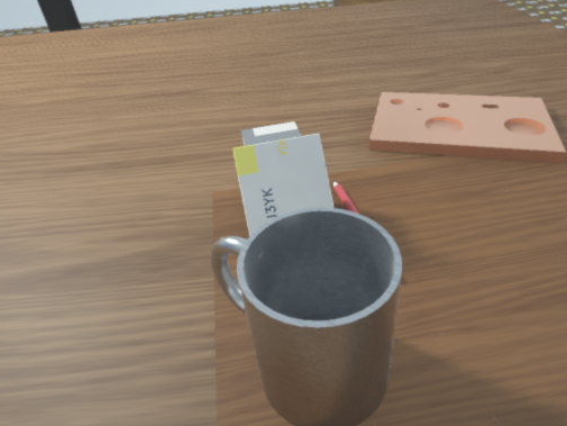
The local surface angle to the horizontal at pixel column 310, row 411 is 90°.
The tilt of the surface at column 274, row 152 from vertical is 39°.
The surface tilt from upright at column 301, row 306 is 0°.
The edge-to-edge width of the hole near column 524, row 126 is 1.5 inches.
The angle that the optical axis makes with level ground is 39°.
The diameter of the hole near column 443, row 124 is 1.5 inches.
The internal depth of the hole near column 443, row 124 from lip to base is 0.2 inches.
